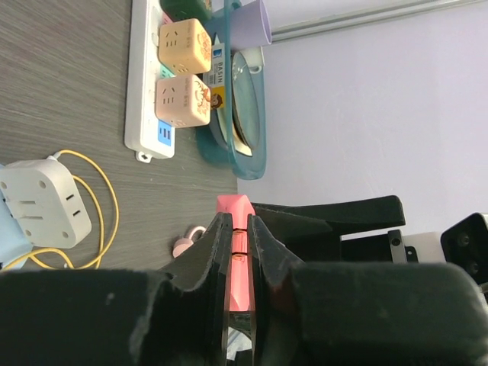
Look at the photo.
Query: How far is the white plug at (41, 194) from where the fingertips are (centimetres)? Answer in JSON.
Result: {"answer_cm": 14.3}
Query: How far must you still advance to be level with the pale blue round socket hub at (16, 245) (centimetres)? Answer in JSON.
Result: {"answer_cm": 2.7}
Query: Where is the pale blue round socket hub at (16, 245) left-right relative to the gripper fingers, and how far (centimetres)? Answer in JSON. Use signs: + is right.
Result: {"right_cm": -16.8}
